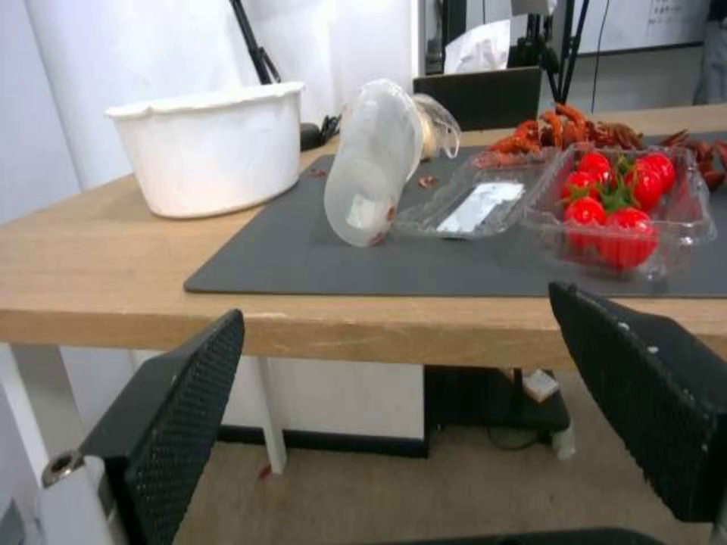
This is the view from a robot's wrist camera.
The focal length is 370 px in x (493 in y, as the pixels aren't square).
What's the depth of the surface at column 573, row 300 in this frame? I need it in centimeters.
10.7 centimeters
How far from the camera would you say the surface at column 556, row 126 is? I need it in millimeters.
438 millimeters
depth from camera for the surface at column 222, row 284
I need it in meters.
0.274 meters
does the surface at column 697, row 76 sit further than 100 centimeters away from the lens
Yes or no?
yes
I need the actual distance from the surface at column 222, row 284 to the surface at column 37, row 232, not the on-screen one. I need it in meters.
0.315 meters
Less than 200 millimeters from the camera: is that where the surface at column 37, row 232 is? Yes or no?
no
